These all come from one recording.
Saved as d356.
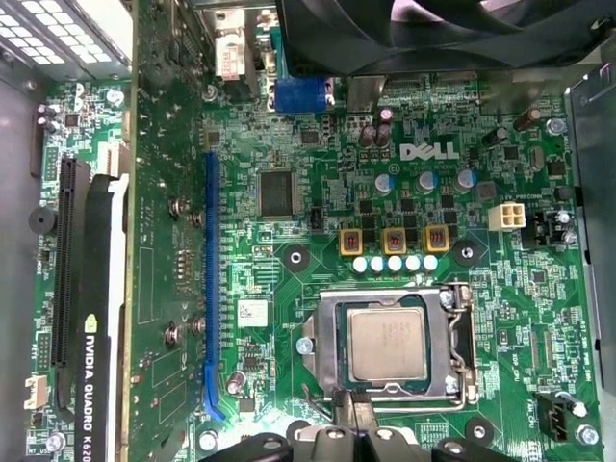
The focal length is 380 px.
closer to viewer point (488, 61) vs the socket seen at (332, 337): point (488, 61)
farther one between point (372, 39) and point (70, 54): point (70, 54)
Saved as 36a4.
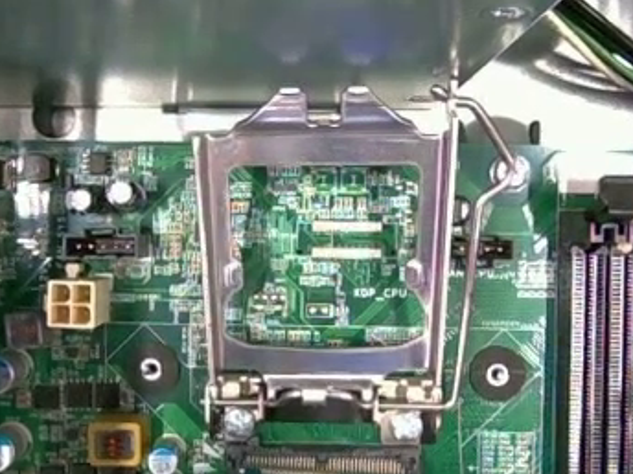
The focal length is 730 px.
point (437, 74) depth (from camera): 12.7 centimeters
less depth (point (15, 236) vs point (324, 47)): point (324, 47)
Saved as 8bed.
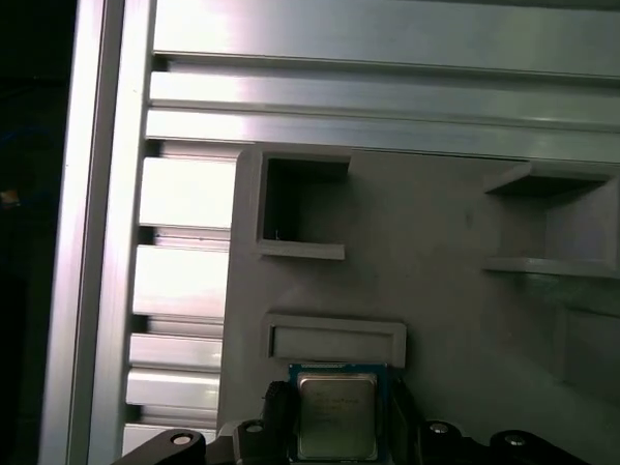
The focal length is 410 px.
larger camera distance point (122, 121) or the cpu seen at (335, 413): point (122, 121)
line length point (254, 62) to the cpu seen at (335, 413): 15.6 centimeters
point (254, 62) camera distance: 19.2 centimeters
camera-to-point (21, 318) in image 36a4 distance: 15.5 centimeters
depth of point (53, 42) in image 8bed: 109.9 centimeters
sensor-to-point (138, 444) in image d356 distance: 9.9 centimeters
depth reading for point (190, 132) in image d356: 14.4 centimeters
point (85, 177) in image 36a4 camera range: 15.7 centimeters
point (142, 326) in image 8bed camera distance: 18.8 centimeters
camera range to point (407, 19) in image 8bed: 18.9 centimeters
